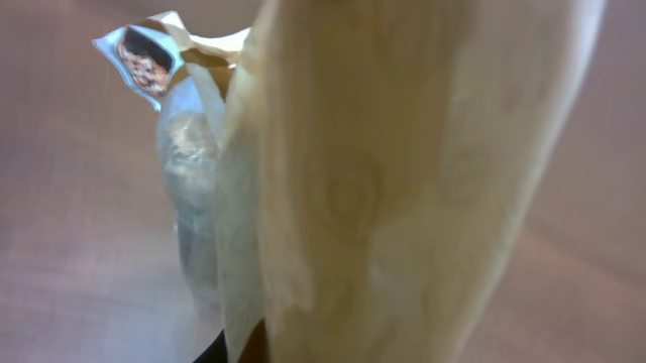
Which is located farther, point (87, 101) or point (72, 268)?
point (87, 101)

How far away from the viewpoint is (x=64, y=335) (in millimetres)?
260

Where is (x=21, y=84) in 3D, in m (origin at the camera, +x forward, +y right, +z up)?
(0.323, -0.297, 0.096)

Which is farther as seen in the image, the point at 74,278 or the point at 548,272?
the point at 548,272

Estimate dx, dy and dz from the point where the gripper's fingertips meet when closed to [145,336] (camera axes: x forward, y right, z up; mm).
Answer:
(180, -147, -97)

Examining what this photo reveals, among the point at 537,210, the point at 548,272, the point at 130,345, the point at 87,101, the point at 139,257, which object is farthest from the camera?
the point at 548,272

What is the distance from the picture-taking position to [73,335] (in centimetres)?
26.1

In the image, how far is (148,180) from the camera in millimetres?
323

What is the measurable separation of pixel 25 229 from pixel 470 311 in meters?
0.440

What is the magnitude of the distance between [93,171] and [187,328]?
173 millimetres

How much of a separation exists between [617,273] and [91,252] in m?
0.616

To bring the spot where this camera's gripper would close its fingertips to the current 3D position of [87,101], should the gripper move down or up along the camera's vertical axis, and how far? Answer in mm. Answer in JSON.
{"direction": "up", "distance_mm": 116}

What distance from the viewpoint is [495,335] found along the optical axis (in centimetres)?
36.5

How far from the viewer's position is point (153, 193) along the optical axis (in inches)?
12.60

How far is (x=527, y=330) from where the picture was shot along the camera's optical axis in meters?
0.379

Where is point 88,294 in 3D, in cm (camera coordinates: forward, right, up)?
(27.4, -19.6, -9.7)

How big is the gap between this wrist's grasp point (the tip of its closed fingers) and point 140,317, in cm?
25.4

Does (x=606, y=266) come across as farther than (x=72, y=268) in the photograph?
Yes

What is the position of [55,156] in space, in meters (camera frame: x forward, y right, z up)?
(0.307, -0.251, 0.022)

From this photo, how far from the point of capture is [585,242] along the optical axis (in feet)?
1.337

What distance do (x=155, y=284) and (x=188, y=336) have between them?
0.176ft

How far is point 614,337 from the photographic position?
0.411 metres

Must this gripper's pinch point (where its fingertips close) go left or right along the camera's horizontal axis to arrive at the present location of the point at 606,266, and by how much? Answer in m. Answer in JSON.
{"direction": "right", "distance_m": 0.375}

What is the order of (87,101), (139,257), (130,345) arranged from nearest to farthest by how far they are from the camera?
1. (130,345)
2. (139,257)
3. (87,101)

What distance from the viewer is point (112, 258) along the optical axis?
0.289m

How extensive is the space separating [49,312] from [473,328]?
404 millimetres

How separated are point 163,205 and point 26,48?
223 millimetres
